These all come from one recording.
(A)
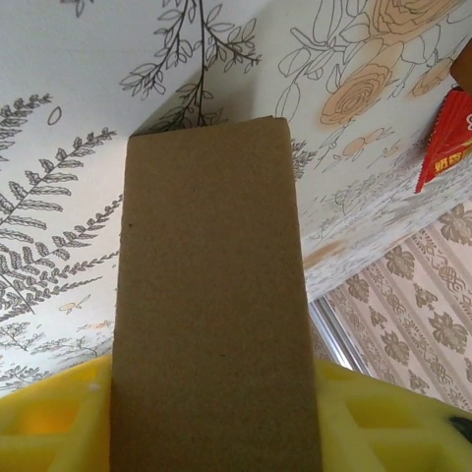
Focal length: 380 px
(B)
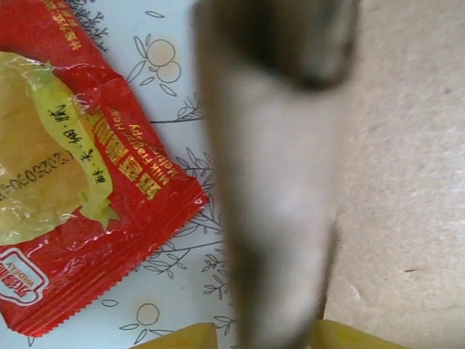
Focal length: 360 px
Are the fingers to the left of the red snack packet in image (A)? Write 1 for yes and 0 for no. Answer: 1
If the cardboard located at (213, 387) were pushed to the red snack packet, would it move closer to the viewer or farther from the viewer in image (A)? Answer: farther
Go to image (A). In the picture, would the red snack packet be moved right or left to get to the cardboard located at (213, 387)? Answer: left
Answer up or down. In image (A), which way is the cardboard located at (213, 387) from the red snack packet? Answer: down
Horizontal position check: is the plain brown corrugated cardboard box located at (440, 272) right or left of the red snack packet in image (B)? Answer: right
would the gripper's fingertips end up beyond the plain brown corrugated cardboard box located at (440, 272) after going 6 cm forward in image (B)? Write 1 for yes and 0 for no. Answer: 1
